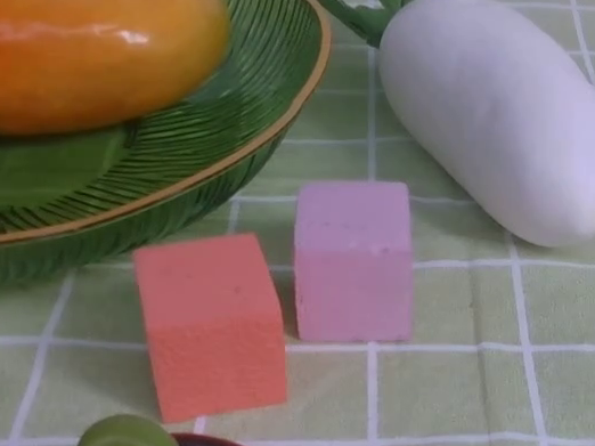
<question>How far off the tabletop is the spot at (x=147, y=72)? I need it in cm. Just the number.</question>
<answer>3.2</answer>
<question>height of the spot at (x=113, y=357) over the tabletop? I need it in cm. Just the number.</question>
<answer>0.0</answer>
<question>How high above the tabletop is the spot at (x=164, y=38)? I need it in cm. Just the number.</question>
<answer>4.1</answer>
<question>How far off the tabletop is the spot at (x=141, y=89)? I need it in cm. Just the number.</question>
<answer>2.5</answer>
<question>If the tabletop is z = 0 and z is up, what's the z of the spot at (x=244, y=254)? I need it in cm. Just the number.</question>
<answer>3.5</answer>
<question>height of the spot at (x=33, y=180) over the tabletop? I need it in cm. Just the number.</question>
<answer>0.0</answer>
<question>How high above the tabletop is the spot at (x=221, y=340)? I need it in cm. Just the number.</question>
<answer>2.7</answer>
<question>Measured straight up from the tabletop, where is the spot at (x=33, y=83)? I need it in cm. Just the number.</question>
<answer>3.2</answer>
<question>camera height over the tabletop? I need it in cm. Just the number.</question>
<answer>21.4</answer>
